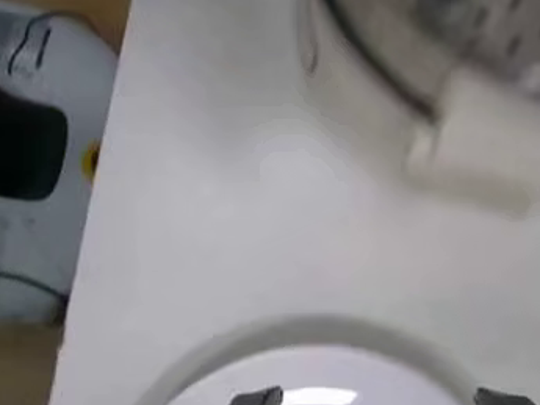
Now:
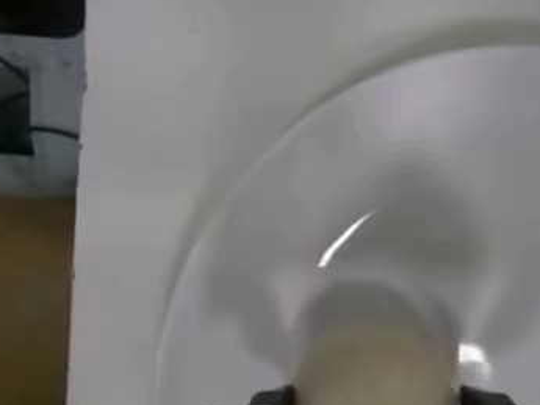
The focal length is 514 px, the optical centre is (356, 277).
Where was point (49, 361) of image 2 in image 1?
out of view
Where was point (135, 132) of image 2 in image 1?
[91, 370]
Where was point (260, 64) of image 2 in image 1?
[176, 333]
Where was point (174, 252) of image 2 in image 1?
out of view
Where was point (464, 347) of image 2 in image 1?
out of view
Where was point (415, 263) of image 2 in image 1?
out of view
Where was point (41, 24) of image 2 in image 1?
[13, 190]
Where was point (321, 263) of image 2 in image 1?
out of view
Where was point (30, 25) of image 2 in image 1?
[3, 191]
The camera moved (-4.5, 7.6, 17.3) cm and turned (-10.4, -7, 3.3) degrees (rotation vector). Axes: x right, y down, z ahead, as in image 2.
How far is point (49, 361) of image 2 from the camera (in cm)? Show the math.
Same point in image 1: out of view, so can't triangulate
Estimated depth ≈ 95.9 cm
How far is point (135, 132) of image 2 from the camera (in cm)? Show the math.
Same point in image 1: (91, 370)
Lens distortion: small
Corrected for the turn = (91, 370) rotated by (10.4, 7, -3.3) degrees = (173, 286)
Disparity in y = 286 - 132 = 154 px
Pixels from centre = 286 - 277 = 9 px
Depth = (focal length * move down - pixels from centre * move ahead) / disparity = (514 * 7.6 - 9 * 17.3) / 154 = (3906.4 - 155.7) / 154 = 3750.7 / 154 = 24.4 cm
